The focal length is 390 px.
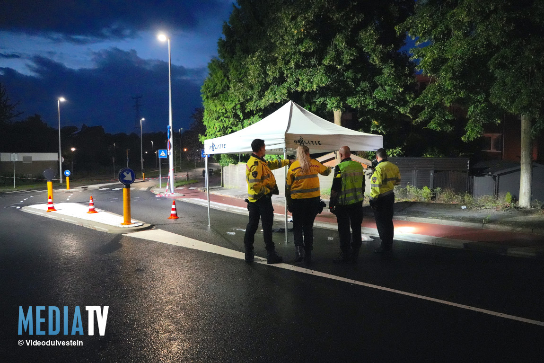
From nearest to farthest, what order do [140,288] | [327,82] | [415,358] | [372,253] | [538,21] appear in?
[415,358]
[140,288]
[372,253]
[538,21]
[327,82]

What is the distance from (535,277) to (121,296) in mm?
5896

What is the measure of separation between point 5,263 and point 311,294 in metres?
5.27

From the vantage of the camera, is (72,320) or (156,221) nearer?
(72,320)

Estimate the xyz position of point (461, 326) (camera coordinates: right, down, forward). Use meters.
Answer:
(1.98, 1.51, 4.04)

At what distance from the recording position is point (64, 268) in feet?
20.5

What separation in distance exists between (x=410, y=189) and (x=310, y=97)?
7.18m

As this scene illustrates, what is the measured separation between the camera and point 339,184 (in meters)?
6.29

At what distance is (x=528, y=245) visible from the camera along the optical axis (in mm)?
7715

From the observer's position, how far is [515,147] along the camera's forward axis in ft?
88.0

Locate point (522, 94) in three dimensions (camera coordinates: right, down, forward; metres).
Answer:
(7.07, -2.45, 10.89)

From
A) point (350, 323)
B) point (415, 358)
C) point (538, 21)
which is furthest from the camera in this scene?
point (538, 21)

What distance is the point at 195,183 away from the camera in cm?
3378

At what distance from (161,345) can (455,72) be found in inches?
497

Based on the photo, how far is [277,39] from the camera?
18469 mm

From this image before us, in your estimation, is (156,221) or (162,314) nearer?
(162,314)

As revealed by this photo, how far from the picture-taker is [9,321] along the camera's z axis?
415 centimetres

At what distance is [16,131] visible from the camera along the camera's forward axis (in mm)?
59031

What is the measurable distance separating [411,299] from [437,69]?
11049 millimetres

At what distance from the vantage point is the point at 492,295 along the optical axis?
16.3ft

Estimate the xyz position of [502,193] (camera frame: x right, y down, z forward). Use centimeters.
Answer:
(942, 48, 1579)

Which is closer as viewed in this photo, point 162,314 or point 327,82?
point 162,314

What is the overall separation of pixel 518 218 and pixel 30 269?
38.6 feet
